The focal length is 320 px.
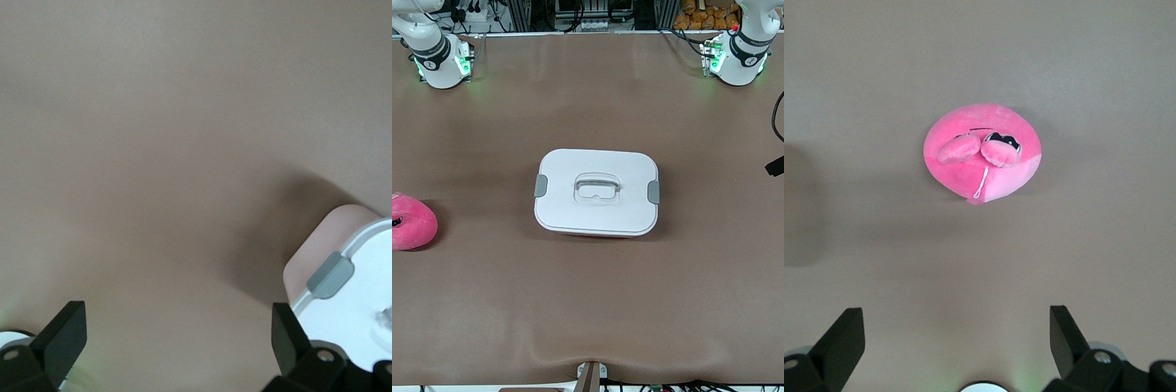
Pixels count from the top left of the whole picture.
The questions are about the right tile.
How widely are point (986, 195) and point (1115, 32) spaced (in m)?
0.363

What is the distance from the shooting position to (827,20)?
0.556 m

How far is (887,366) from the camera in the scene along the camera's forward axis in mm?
716

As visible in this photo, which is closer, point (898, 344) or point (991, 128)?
point (991, 128)

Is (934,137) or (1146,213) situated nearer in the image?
(934,137)

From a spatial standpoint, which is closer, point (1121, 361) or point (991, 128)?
point (1121, 361)

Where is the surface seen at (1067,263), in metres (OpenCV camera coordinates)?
(0.178, 0.137, 0.641)

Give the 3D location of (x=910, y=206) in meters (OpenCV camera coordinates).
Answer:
(-0.139, 0.020, 0.628)

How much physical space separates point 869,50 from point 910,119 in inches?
5.51

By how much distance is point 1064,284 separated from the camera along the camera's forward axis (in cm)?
65.2

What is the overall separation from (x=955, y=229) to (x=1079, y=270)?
0.266m

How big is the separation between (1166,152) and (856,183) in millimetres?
594

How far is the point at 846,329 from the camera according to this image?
0.437ft

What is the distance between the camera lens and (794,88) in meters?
0.585

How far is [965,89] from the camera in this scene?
574 millimetres

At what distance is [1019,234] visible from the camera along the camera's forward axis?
63.2 cm

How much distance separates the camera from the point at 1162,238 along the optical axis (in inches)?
24.44

